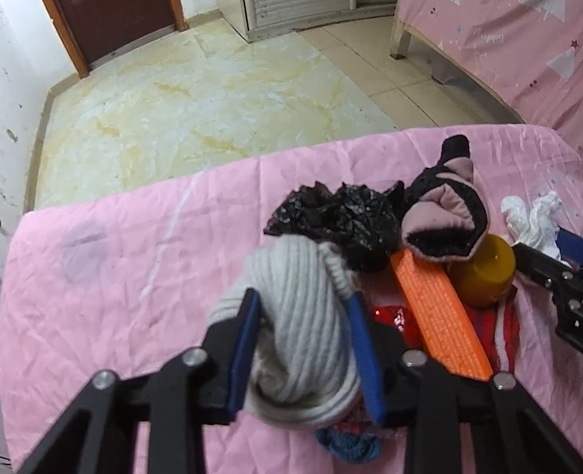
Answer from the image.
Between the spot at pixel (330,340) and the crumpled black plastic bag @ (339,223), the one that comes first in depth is the spot at pixel (330,340).
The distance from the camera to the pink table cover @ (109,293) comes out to one hundred seventy-nine millimetres.
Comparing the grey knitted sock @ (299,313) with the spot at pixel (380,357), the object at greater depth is the grey knitted sock @ (299,313).
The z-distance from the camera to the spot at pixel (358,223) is one hundred fifty millimetres.
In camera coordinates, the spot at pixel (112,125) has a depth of one thousand three hundred sixty-seven millimetres.
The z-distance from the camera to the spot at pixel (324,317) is ninety-nine millimetres.
